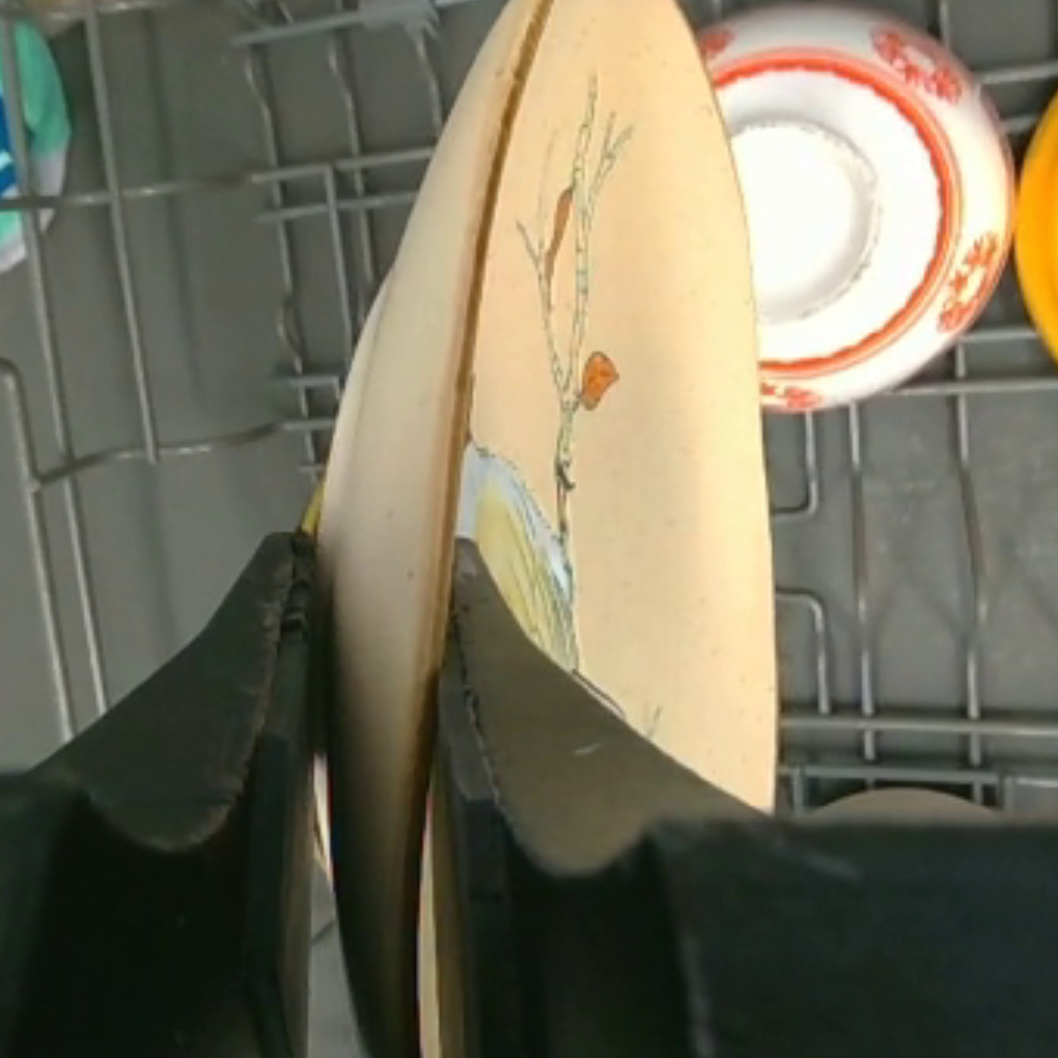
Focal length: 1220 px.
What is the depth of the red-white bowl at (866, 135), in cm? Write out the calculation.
Real size: about 9.6 cm
Opposite edges: (839, 5), (904, 379)
Apparent size = sqrt((904 - 839)^2 + (379 - 5)^2) = 380 px
Depth = focal length * real size / apparent size = 1220 * 9.6 / 380 = 30.8 cm
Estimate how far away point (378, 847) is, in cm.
10.4
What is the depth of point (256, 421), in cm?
42.8
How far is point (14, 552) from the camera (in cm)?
47.9
